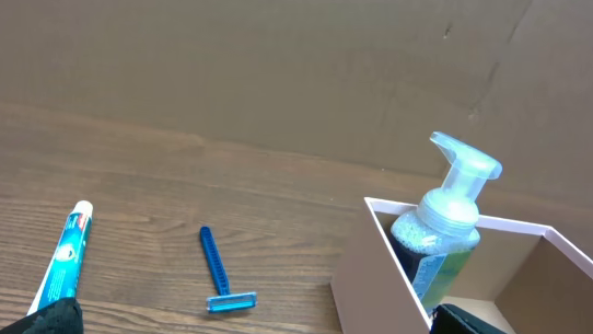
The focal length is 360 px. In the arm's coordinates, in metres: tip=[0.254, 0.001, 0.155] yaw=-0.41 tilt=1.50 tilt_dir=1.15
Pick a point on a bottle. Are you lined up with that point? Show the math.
Bottle: pixel (434, 240)
Spot straight below the gripper: below the picture
Error right in the picture ≈ 0.149 m
Error up in the picture ≈ 0.150 m
Picture right, in the arm's axes = (cos(yaw), sin(yaw)) = (cos(-0.41), sin(-0.41)) = (0.917, -0.399)
Picture up, in the arm's axes = (-sin(yaw), cos(yaw)) = (0.399, 0.917)
Move = error right · picture right + error up · picture up = 0.149 · (0.917, -0.399) + 0.150 · (0.399, 0.917) = (0.196, 0.078) m
Target = tip + move = (0.254, 0.001) + (0.196, 0.078) = (0.450, 0.079) m
Distance to move = √(0.196² + 0.078²) = 0.211 m
Lined up (within 0.02 m)? 0.211 ≥ 0.02, so no
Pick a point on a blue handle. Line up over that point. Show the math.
Blue handle: pixel (212, 256)
Spot straight below the gripper: below the picture
Error right in the picture ≈ -0.014 m
Error up in the picture ≈ 0.206 m
Picture right, in the arm's axes = (cos(yaw), sin(yaw)) = (cos(-0.41), sin(-0.41)) = (0.917, -0.399)
Picture up, in the arm's axes = (-sin(yaw), cos(yaw)) = (0.399, 0.917)
Move = error right · picture right + error up · picture up = -0.014 · (0.917, -0.399) + 0.206 · (0.399, 0.917) = (0.069, 0.194) m
Target = tip + move = (0.254, 0.001) + (0.069, 0.194) = (0.323, 0.195) m
Distance to move = √(0.069² + 0.194²) = 0.206 m
Already lined up (within 0.02 m)? 0.206 ≥ 0.02, so no
